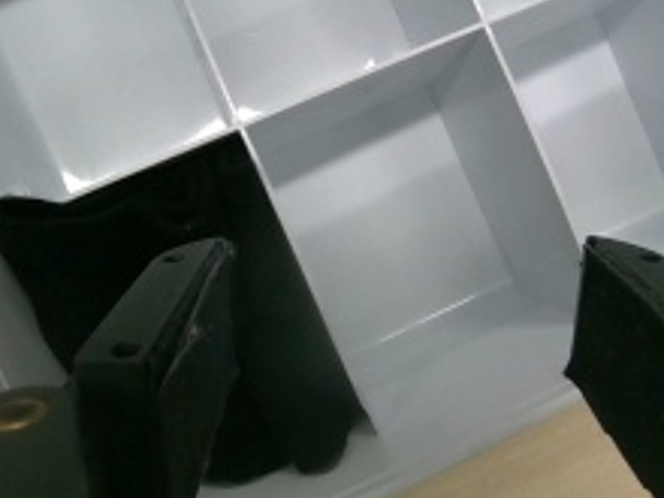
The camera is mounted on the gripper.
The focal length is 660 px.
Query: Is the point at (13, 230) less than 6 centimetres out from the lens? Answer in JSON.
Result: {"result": false}
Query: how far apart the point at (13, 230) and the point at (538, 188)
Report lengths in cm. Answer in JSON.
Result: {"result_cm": 11.9}
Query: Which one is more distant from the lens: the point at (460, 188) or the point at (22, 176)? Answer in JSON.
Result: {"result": "point at (460, 188)"}
